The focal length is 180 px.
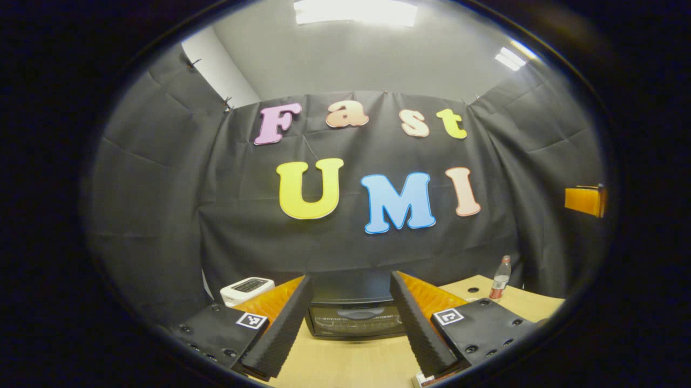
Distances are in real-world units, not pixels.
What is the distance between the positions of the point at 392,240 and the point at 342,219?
261mm

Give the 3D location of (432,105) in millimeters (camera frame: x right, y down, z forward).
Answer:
(679, -819, 1042)

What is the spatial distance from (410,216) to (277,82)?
8.206 feet

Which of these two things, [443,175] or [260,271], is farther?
[443,175]

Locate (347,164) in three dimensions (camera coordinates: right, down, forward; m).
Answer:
(0.011, -0.193, 0.876)

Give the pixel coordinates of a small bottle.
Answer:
(500, 278)

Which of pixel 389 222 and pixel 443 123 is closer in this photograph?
pixel 389 222

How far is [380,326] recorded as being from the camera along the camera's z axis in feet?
1.095

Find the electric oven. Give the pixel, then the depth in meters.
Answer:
[353,318], 0.334 meters

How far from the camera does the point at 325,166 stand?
2.835ft

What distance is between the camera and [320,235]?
775 millimetres

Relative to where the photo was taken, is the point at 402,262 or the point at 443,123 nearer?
the point at 402,262

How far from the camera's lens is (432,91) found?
5.551 feet

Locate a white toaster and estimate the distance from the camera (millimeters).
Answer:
(246,289), 454 millimeters

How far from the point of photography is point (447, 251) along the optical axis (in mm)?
720

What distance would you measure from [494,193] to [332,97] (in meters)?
1.321

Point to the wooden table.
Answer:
[345,364]

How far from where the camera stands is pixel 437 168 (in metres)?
0.872

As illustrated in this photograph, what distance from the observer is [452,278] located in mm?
668

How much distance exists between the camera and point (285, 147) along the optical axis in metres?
0.916

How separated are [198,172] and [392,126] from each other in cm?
120.9
